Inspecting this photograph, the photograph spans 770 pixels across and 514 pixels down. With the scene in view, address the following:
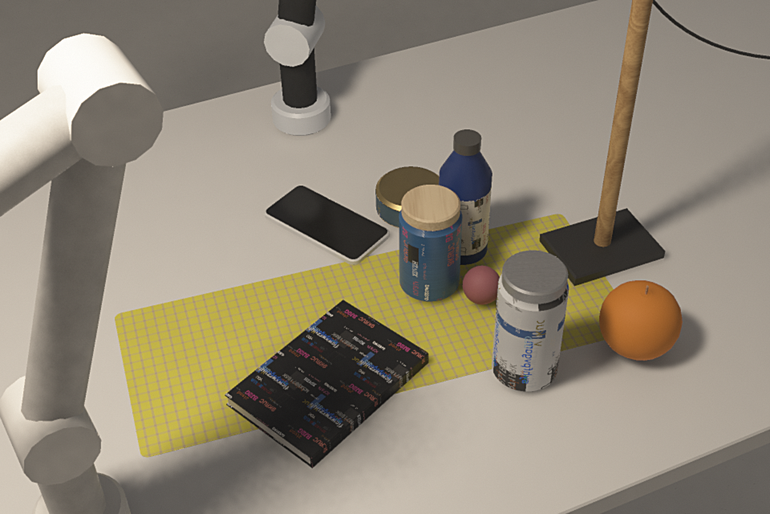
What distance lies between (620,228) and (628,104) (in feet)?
0.658

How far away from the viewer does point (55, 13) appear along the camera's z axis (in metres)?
3.374

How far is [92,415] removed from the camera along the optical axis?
3.594 feet

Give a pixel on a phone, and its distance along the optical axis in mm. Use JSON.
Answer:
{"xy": [327, 224], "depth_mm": 1292}

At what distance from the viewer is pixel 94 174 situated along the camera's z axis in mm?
742

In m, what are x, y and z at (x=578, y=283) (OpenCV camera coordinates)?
(0.217, 0.030, 1.219)

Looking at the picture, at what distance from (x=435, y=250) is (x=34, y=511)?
1.536 ft

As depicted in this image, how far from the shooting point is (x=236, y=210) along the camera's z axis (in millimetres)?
1325

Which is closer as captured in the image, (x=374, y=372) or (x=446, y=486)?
(x=446, y=486)

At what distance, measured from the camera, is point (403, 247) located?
116.6 cm

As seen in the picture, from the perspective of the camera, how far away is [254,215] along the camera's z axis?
1318 mm

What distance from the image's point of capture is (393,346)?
3.732 ft

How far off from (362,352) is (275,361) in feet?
0.296

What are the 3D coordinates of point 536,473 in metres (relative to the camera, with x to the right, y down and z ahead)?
(0.144, 0.206, 1.038)

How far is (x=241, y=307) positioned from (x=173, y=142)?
0.327 m

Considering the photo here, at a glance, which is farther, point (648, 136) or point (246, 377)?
point (648, 136)

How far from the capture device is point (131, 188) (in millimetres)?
1360

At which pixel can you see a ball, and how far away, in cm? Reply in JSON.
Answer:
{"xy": [481, 284], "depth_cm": 117.3}

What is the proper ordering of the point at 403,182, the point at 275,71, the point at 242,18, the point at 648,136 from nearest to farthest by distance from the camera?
1. the point at 403,182
2. the point at 648,136
3. the point at 275,71
4. the point at 242,18
